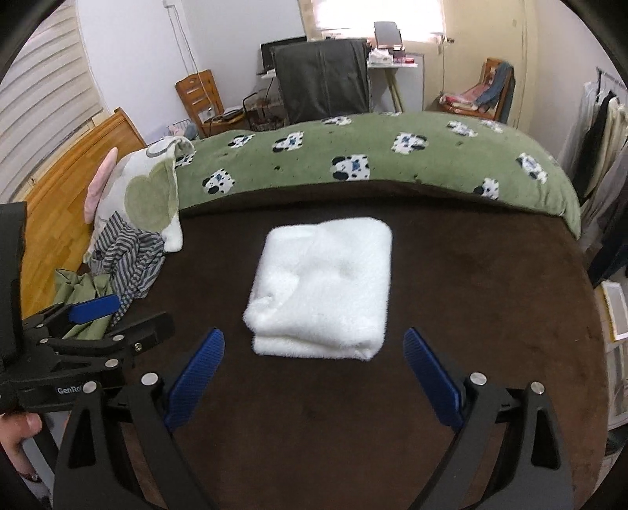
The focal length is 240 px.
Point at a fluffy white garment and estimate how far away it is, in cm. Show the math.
Location: (319, 294)
Endpoints: (253, 283), (388, 290)
Apparent span = sqrt((388 - 253)^2 + (290 - 283)^2) = 135 px
True span: about 23.7 cm
Distance from the camera = focal length * true span / apparent span = 240 * 23.7 / 135 = 42.1 cm
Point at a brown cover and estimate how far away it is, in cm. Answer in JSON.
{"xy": [493, 284], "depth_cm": 41.1}
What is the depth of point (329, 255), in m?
0.440
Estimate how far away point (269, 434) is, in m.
0.322
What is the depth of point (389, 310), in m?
0.432
